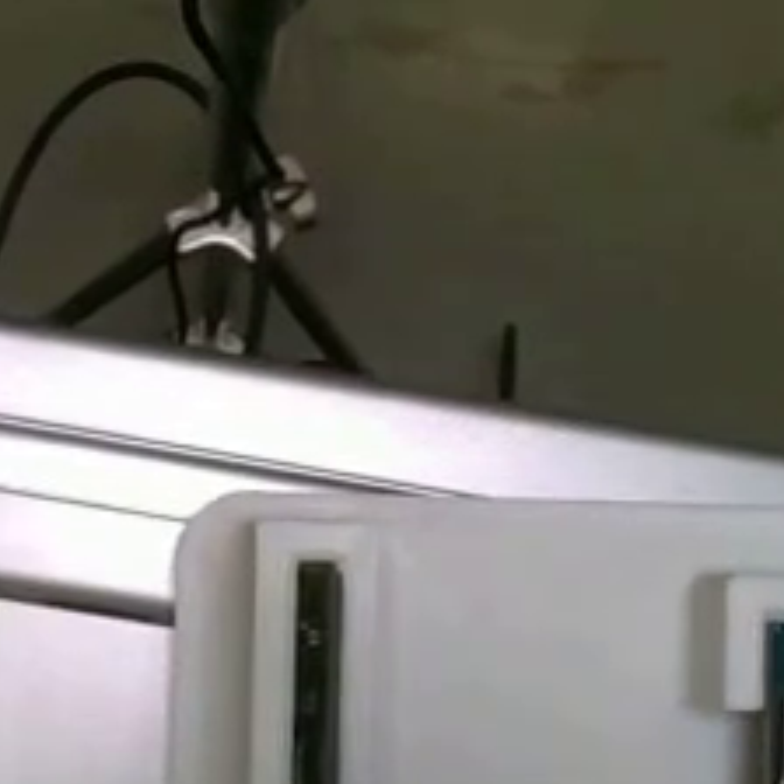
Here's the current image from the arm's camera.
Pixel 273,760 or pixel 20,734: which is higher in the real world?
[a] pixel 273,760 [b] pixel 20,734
[a] pixel 273,760
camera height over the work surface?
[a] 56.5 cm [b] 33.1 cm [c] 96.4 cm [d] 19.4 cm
[d] 19.4 cm
